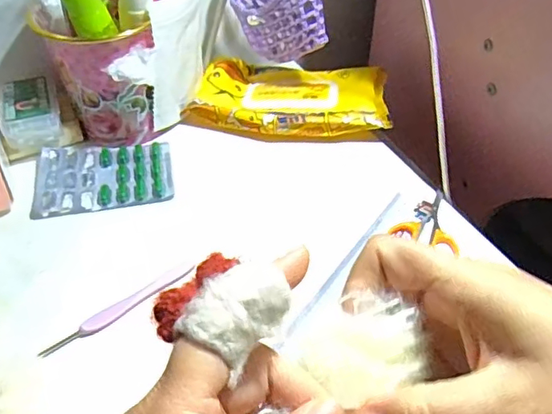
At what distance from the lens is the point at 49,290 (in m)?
0.402

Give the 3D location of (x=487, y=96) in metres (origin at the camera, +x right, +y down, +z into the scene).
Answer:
(0.193, -0.101, 0.487)

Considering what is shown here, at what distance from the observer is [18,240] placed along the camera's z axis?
1.412ft

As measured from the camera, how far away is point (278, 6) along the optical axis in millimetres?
497

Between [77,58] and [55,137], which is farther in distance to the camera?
[55,137]

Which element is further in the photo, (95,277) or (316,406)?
(95,277)

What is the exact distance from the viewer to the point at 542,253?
0.751 m

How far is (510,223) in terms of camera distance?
76.7cm

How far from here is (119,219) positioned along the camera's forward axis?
0.458 metres

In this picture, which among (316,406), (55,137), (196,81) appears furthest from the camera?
(196,81)

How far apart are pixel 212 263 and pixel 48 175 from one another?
0.332m

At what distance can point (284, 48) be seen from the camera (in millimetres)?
533

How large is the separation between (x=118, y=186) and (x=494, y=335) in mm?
367

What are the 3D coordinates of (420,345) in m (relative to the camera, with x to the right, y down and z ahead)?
(0.059, 0.057, 0.220)

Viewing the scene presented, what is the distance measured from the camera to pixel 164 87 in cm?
49.6

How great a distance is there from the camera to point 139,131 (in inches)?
20.22

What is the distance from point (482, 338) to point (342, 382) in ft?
0.183

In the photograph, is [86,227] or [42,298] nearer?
[42,298]

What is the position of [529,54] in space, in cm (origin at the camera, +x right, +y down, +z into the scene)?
(20.9, -12.5, 44.0)

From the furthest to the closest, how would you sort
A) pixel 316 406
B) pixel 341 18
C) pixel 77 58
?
pixel 341 18 → pixel 77 58 → pixel 316 406

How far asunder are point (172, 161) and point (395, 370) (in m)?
0.342

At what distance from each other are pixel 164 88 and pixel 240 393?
14.33 inches

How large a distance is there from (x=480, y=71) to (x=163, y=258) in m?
0.326
